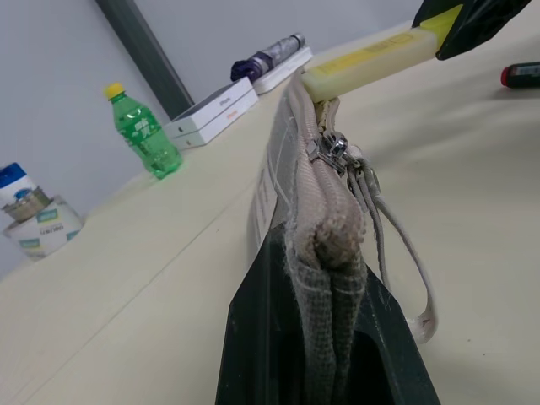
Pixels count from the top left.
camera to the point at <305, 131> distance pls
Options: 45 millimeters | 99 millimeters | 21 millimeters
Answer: 99 millimeters
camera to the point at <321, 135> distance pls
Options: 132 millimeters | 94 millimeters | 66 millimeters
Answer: 94 millimeters
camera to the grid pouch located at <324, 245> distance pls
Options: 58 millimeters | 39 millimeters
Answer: 58 millimeters
